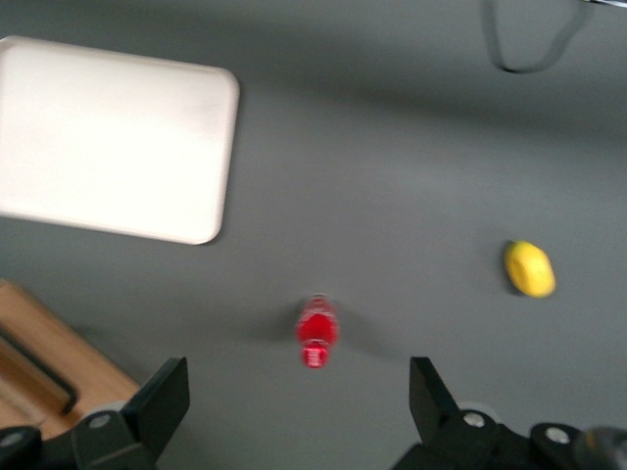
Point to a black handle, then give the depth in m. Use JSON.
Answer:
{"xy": [56, 379], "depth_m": 0.520}

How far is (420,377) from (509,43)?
0.61 m

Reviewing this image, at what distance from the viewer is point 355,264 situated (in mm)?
600

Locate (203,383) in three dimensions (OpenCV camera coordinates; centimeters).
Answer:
(-19.1, 24.6, 62.4)

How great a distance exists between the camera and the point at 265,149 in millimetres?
584

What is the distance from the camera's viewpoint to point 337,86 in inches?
22.56

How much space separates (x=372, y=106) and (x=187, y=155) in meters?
0.30

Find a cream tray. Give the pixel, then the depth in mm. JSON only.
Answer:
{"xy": [108, 138], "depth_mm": 586}

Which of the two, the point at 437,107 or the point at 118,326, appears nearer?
the point at 437,107

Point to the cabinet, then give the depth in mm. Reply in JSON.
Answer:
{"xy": [69, 357], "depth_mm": 569}

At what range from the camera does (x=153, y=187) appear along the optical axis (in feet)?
1.94

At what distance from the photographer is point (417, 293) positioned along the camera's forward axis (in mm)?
603

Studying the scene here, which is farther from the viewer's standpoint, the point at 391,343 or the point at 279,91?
the point at 391,343

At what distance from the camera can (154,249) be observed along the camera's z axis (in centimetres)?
60.3

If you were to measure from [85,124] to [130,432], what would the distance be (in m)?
0.62

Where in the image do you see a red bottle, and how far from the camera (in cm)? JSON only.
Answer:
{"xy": [317, 331], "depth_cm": 46.4}

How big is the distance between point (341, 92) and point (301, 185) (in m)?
0.15

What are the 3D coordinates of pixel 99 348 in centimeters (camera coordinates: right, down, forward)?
(-36.3, 18.7, 62.0)

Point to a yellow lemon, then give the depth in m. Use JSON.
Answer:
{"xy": [529, 269], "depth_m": 0.549}

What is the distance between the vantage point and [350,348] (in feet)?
2.01

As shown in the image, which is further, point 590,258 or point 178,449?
point 178,449

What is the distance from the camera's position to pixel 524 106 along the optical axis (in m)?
0.57
